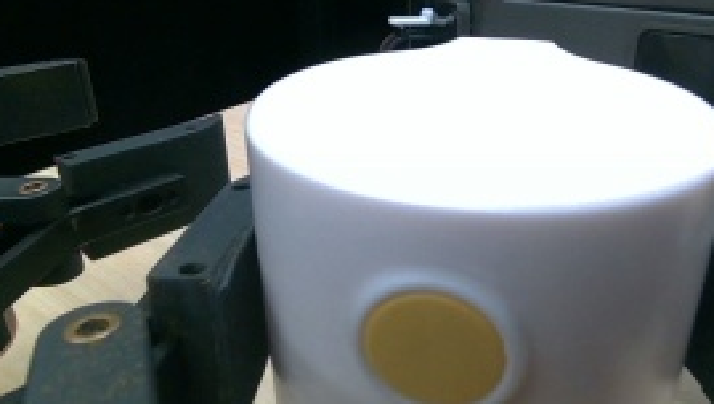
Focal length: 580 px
### Of the two, the point at (200, 139) and the smooth white cap located at (492, 240), which one is farther back?
point at (200, 139)

### Tell me the distance from the viewpoint to the point at (630, 11). Use inches.
7.9

### 40in — is the point at (205, 6) closer than that to the camera? Reply YES or NO.
NO.

### From the camera, how far is the point at (70, 221) (inches)?
6.0

### How much is the distance from the point at (187, 301) to the smooth white cap located at (492, 240) (inches)?
1.6

### how far away is the point at (672, 325) from the camera in this shot
Use inches.
2.6

### which one closer to camera, the point at (187, 301) or the point at (110, 123)?
point at (187, 301)

